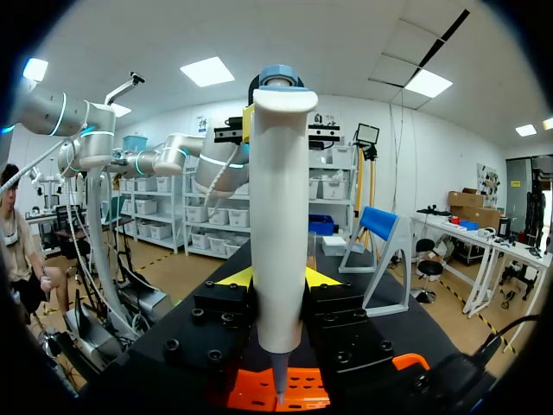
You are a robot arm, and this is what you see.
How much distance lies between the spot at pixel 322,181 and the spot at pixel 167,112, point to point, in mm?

approx. 3442 mm

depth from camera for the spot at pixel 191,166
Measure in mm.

approx. 2395 mm

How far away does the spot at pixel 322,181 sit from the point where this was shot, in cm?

approx. 206.7 cm

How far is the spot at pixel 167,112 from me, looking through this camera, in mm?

approx. 2983 mm

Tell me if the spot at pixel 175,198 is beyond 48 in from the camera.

yes

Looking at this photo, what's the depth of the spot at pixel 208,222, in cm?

approx. 244.3 cm

